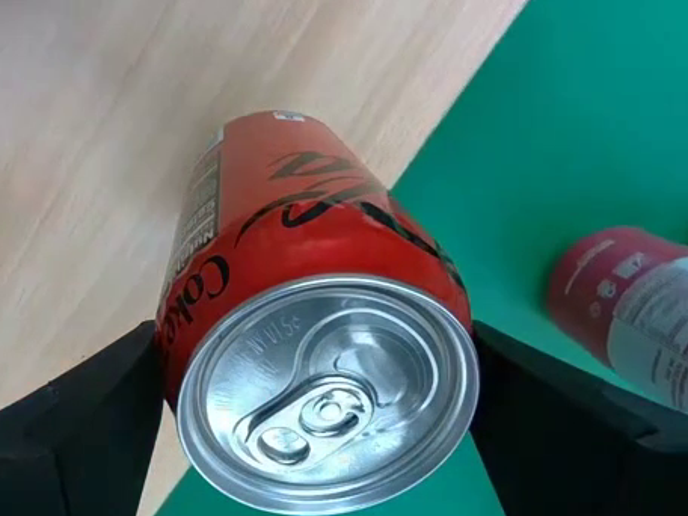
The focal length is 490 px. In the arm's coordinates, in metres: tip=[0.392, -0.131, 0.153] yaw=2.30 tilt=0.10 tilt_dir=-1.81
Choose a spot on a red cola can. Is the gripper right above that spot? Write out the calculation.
Red cola can: pixel (322, 371)
Where the gripper would land: (321, 349)
Offset right in the picture ≈ 0.000 m
Offset up in the picture ≈ 0.004 m
Picture right, in the arm's axes = (cos(yaw), sin(yaw)) = (cos(2.30), sin(2.30)) = (-0.666, 0.746)
Picture up, in the arm's axes = (-sin(yaw), cos(yaw)) = (-0.746, -0.666)
Move = offset right * picture right + offset up * picture up = 0.000 * (-0.666, 0.746) + 0.004 * (-0.746, -0.666) = (-0.003, -0.003) m
Goal = tip + move = (0.392, -0.131) + (-0.003, -0.003) = (0.389, -0.134) m
Length of the move = sqrt((-0.003)^2 + (-0.003)^2) = 0.004 m
Lined up (within 0.02 m)? 0.004 < 0.02, so yes
